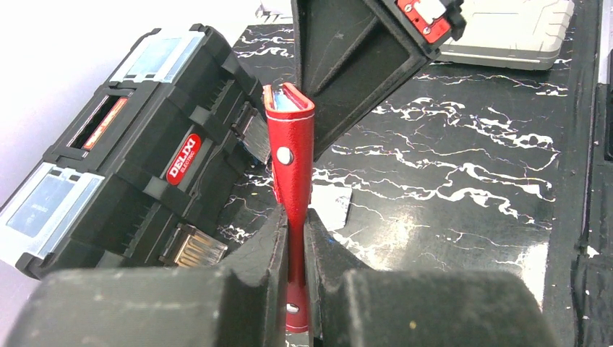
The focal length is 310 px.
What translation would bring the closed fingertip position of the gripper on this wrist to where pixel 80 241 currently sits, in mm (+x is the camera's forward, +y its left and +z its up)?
(185, 236, -52)

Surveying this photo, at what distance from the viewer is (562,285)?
0.338 metres

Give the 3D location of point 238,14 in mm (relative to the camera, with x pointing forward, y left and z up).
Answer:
(821, 165, 429)

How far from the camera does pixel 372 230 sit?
1.437 ft

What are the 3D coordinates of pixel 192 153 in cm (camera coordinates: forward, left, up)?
(44.3, 15.3, 3.2)

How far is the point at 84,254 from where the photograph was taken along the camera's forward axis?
1.101 feet

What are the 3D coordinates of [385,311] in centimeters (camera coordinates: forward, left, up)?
(3.0, -0.8, -1.3)

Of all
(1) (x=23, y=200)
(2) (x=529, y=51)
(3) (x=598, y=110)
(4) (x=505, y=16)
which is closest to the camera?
(1) (x=23, y=200)

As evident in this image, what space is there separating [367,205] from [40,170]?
0.450 metres

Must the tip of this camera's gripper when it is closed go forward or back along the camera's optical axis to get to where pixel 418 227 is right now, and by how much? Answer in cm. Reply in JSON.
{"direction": "forward", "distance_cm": 26.9}

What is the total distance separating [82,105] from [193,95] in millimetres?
253

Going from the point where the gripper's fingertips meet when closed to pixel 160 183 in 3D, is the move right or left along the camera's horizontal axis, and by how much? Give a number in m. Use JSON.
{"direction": "left", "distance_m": 0.175}

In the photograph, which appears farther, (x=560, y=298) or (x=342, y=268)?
(x=560, y=298)

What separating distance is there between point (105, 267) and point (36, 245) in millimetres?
73

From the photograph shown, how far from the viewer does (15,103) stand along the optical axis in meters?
0.464

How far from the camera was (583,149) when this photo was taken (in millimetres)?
403

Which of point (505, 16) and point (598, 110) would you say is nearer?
point (598, 110)

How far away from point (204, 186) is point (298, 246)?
1.178 feet

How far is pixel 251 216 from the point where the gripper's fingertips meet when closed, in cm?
37.9

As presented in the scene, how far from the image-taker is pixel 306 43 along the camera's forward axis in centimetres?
14.7

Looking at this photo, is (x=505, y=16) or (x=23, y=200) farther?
(x=505, y=16)

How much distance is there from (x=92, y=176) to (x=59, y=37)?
0.294 meters

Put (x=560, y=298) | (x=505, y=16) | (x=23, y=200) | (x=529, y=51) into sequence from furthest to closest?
(x=505, y=16) → (x=529, y=51) → (x=23, y=200) → (x=560, y=298)

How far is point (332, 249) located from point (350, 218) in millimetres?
374

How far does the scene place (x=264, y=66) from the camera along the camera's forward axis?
721mm

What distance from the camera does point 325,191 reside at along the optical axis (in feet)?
1.596

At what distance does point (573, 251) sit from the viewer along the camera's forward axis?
0.351 meters
